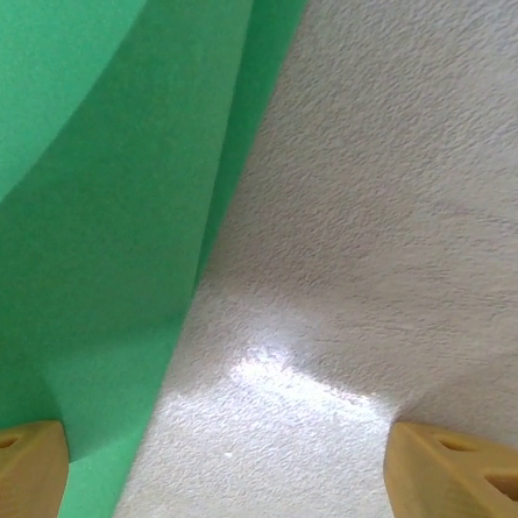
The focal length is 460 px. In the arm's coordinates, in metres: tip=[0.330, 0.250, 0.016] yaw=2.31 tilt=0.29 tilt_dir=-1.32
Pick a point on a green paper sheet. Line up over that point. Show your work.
Green paper sheet: at (91, 125)
Spot straight below the gripper: (235, 421)
Error right in the picture ≈ -0.023 m
Error up in the picture ≈ 0.061 m
Picture right, in the arm's axes = (cos(yaw), sin(yaw)) = (cos(2.31), sin(2.31)) = (-0.674, 0.739)
Picture up, in the arm's axes = (-sin(yaw), cos(yaw)) = (-0.739, -0.674)
Move = error right * picture right + error up * picture up = -0.023 * (-0.674, 0.739) + 0.061 * (-0.739, -0.674) = (-0.030, -0.058) m
Goal = tip + move = (0.330, 0.250) + (-0.030, -0.058) = (0.300, 0.192) m
Distance to move = sqrt((-0.030)^2 + (-0.058)^2) = 0.065 m
Lined up to begin with (within 0.02 m)? 0.065 >= 0.02, so no
